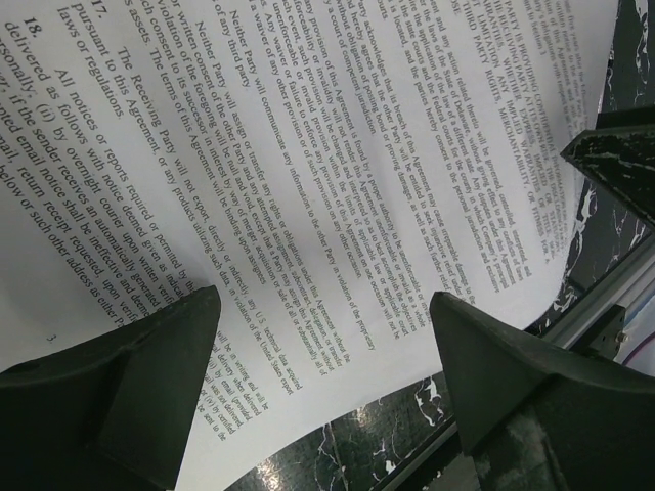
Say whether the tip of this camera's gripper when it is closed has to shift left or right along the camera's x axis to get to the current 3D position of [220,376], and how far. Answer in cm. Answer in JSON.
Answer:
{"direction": "left", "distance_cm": 4.3}

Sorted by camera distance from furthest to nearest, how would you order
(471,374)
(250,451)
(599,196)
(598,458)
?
(599,196) → (250,451) → (471,374) → (598,458)

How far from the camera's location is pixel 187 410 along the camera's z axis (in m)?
0.12

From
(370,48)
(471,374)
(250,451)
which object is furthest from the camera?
(250,451)

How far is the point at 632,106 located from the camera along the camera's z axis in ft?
1.09

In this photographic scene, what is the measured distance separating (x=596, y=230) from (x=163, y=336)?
1.254 feet

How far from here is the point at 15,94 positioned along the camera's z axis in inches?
4.12

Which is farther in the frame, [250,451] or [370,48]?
[250,451]

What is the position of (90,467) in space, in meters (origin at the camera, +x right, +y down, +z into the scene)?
(-0.044, 0.040, 0.073)

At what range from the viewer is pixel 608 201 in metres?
0.35

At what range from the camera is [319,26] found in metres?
0.15

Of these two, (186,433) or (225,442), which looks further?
(225,442)

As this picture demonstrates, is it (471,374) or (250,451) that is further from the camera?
(250,451)

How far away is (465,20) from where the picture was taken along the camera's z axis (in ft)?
0.61

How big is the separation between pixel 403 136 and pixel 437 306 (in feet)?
0.27

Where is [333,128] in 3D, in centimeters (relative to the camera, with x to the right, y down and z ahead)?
(0.2, -4.9, 16.2)

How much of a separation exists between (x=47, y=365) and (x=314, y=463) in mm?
176

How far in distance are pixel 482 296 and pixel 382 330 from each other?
0.238ft

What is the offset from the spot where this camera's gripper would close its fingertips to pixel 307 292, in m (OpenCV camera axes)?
(-0.008, 0.000, 0.028)

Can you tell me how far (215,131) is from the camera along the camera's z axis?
137 millimetres

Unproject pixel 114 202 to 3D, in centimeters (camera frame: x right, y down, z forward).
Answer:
(-6.7, -1.5, 12.4)

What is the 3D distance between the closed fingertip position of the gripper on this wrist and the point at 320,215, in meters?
0.04

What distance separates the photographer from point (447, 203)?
208 millimetres

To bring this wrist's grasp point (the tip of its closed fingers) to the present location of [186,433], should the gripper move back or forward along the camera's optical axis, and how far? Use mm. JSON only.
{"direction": "back", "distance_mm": 29}

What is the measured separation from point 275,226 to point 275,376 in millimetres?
70

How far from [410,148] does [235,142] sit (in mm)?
86

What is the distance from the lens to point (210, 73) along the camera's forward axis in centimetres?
13.1
